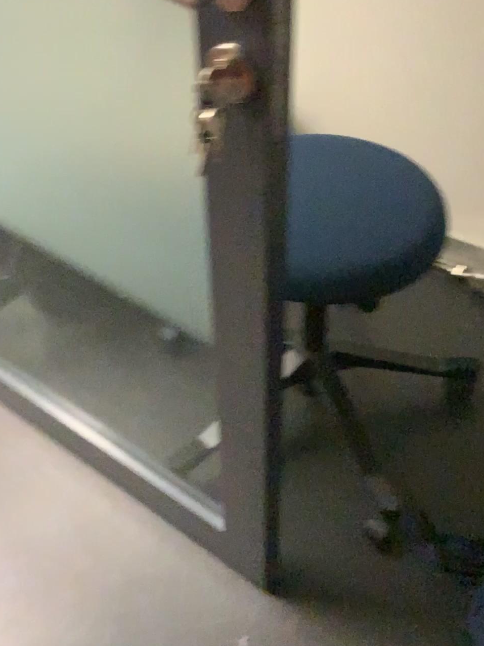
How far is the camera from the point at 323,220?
4.14 feet

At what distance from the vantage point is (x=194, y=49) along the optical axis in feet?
2.50

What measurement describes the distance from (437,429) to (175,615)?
0.63 metres

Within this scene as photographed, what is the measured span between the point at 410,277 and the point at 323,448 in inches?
20.2

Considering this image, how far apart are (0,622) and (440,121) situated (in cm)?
133

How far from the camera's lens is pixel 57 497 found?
1.52 m

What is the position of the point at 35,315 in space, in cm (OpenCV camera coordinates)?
(-47, -2, 187)

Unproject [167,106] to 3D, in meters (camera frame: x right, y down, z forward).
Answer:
(-0.08, -0.23, 0.88)

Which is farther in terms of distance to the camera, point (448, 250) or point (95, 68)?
point (448, 250)

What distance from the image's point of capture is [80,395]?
1.69 metres

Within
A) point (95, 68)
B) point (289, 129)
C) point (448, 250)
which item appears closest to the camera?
point (289, 129)

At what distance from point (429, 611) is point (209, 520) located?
399 mm

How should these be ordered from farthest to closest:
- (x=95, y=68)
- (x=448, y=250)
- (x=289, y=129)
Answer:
1. (x=448, y=250)
2. (x=95, y=68)
3. (x=289, y=129)

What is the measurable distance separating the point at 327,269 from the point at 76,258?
38 cm

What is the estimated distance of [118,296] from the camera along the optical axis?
1852 millimetres

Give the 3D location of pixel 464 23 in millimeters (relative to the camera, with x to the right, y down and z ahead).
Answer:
(450, -608, 1618)

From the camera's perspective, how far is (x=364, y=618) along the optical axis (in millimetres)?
1336

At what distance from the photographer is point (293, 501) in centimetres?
151

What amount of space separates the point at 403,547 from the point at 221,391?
534 millimetres

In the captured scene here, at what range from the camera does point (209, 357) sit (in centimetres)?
111

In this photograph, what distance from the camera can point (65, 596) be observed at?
138 cm

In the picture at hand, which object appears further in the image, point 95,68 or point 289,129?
point 95,68
